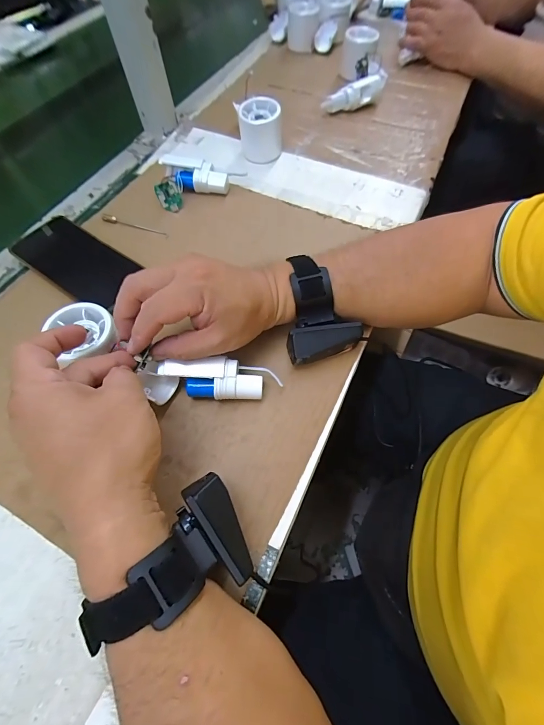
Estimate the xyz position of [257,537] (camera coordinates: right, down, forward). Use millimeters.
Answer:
(-11, 137, 259)

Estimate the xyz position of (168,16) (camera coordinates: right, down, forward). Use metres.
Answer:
(-0.302, -1.010, 0.962)

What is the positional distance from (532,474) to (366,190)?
1.285 feet

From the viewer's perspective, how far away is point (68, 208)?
17.53 inches

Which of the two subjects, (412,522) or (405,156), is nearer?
(412,522)

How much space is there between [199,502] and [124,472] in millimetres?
56

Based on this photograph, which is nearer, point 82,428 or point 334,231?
point 82,428

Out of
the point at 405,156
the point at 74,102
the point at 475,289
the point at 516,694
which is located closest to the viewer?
the point at 516,694

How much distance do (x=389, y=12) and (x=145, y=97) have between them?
65.3 cm

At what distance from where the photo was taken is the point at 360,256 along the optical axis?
30.4cm

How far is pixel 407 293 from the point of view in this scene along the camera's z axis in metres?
0.300

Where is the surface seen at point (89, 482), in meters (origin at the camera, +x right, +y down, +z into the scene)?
(-0.098, 0.064, 0.176)

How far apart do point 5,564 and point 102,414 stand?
17.2cm

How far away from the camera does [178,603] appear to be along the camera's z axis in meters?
0.176

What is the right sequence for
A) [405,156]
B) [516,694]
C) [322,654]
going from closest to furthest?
1. [516,694]
2. [322,654]
3. [405,156]

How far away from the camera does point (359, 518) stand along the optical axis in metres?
0.934

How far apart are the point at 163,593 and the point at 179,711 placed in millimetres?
49

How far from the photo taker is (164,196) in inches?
16.74

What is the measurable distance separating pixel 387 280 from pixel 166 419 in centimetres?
23.6

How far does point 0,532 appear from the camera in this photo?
26.0 centimetres

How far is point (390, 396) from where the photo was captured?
0.500 m

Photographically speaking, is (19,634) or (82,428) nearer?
(82,428)

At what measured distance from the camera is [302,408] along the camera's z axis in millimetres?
308
